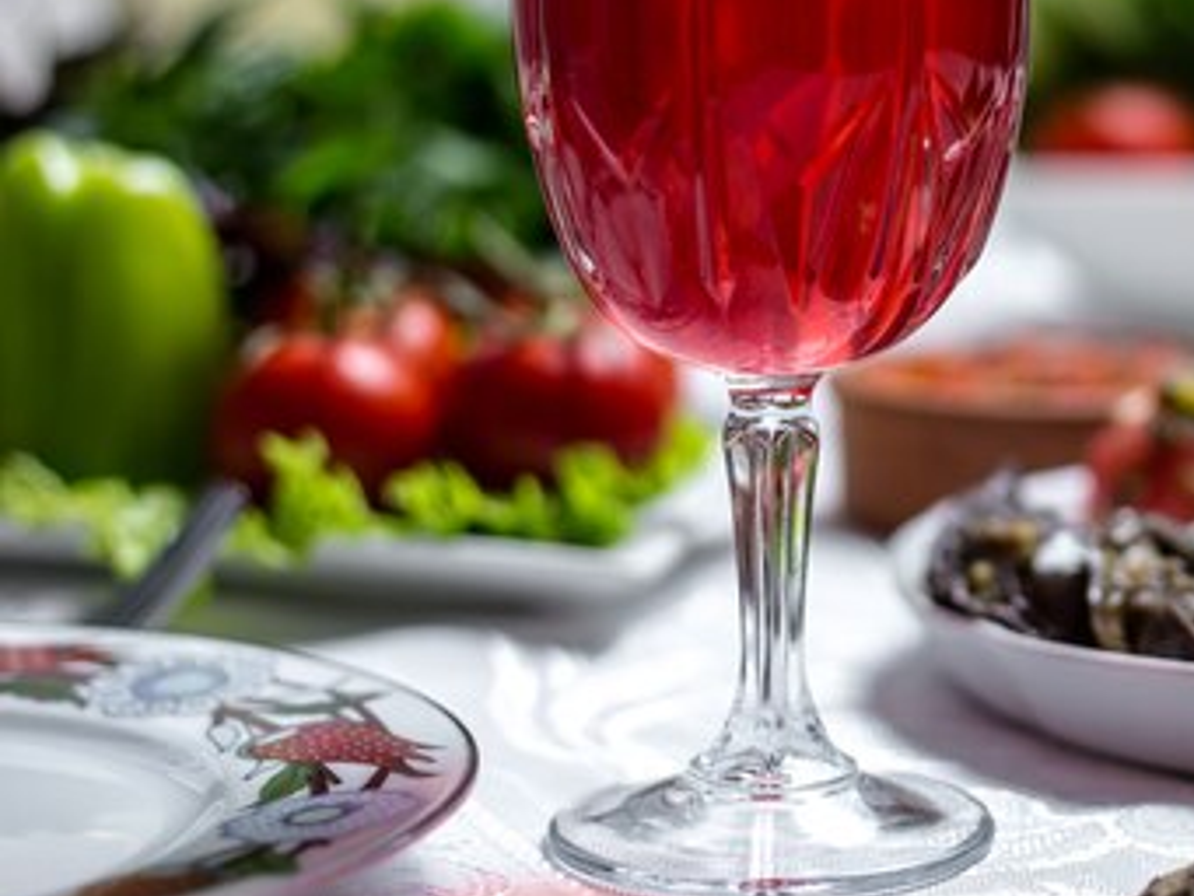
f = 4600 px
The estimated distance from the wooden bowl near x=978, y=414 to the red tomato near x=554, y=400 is 99 mm.
